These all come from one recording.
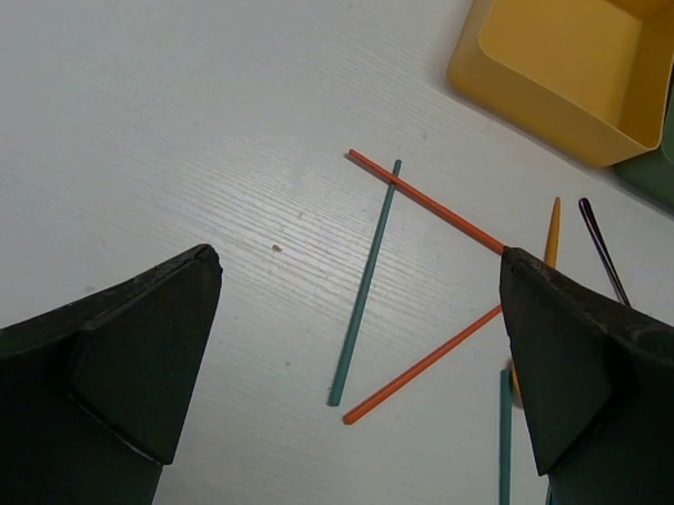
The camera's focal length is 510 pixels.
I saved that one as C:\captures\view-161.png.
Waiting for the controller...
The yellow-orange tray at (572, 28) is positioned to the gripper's right.
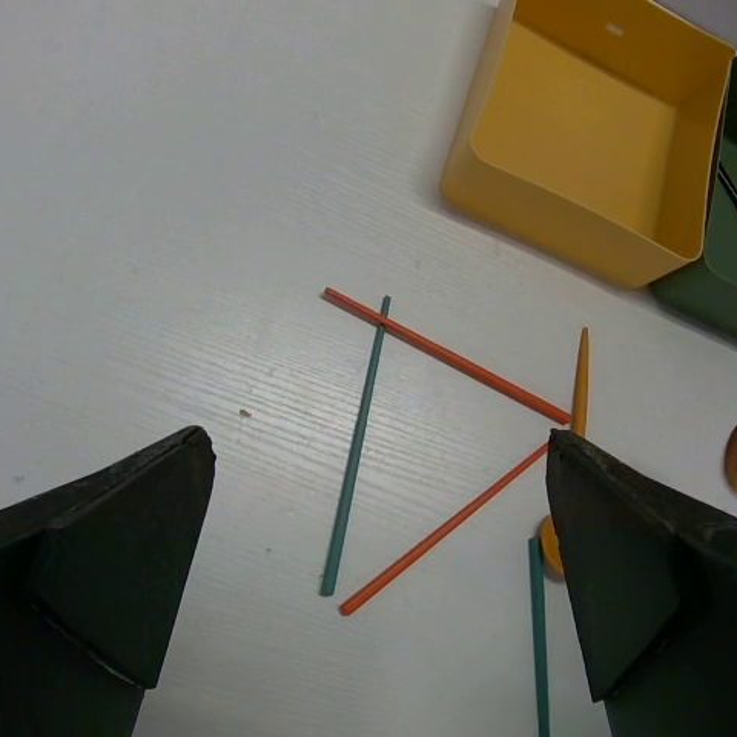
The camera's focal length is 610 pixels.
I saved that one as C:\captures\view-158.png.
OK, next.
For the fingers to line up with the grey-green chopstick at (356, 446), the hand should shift 0.8 inches left.
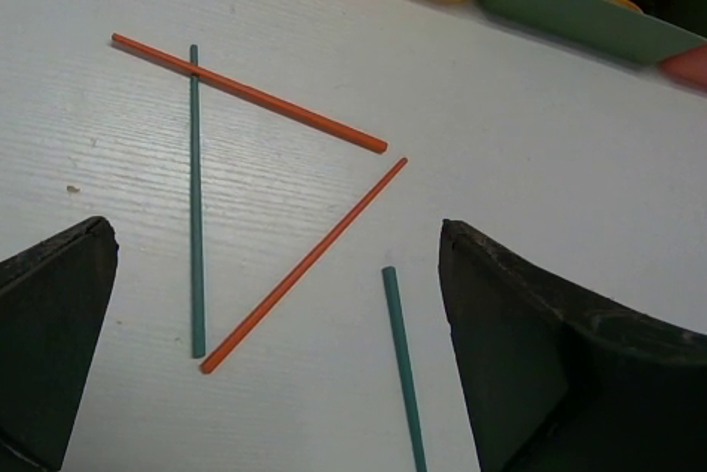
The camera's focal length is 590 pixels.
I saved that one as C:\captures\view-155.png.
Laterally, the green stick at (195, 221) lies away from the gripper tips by 2.2 inches left.
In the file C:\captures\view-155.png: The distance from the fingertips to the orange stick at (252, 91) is 9.2 inches.
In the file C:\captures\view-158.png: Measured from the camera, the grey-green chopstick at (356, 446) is 14.4 inches away.
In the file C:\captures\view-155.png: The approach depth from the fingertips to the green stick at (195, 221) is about 4.5 inches.
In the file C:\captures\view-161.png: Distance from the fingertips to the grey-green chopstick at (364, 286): 8.8 inches.
